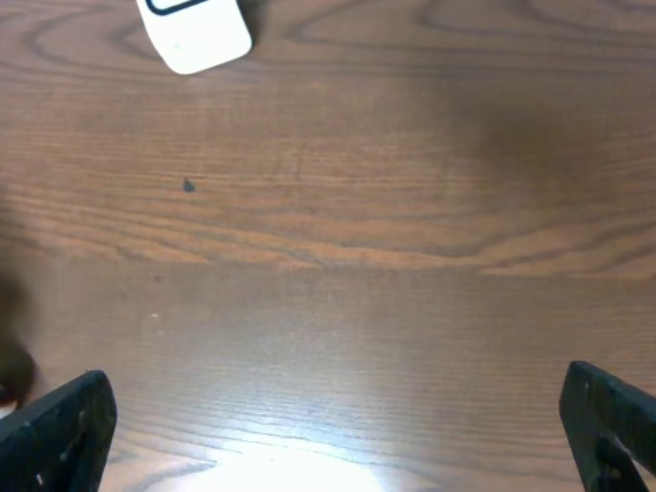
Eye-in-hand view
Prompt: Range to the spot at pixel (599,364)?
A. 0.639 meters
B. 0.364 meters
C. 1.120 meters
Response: B

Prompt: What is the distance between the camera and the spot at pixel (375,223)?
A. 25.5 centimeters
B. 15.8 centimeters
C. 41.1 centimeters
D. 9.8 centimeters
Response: C

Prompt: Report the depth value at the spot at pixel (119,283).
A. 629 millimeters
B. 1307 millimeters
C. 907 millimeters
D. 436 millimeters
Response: D

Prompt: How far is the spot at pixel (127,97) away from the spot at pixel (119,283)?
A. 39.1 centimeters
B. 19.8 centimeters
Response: B

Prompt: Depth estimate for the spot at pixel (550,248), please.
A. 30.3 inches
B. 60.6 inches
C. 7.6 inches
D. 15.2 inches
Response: D

